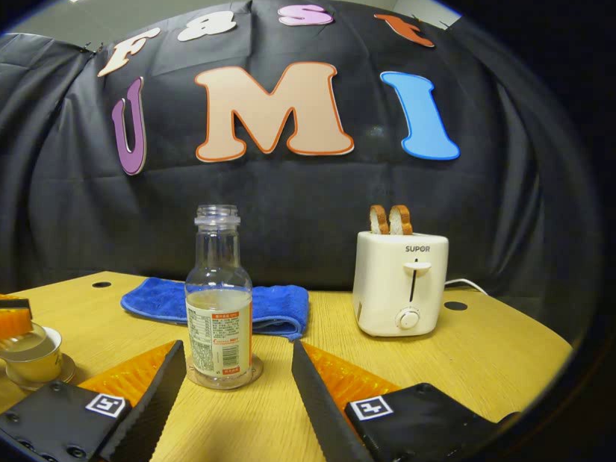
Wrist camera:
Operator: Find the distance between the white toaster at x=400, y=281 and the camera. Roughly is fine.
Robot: 30 centimeters
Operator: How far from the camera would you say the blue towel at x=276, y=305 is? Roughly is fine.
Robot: 37 centimeters
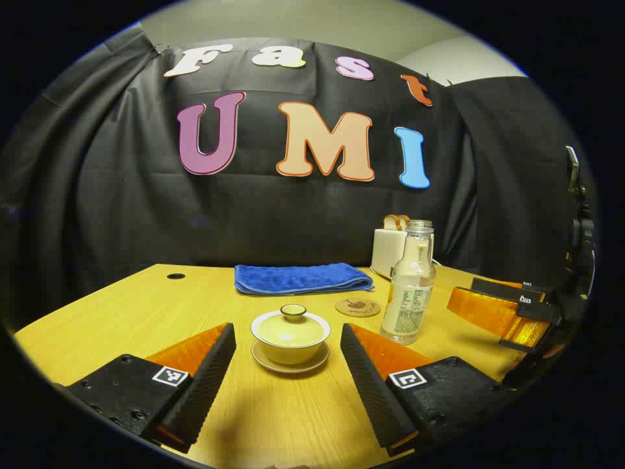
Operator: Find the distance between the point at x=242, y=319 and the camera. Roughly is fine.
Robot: 30 centimeters
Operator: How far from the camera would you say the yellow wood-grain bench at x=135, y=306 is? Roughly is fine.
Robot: 26 centimeters
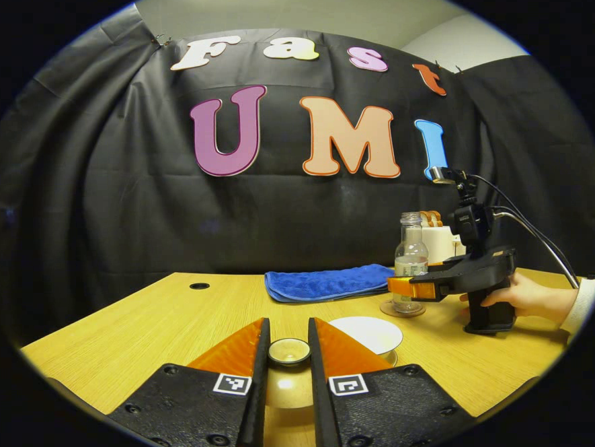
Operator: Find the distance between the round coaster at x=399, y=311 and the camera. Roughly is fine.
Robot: 31 centimeters
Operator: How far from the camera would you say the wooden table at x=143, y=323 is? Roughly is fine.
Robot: 25 centimeters
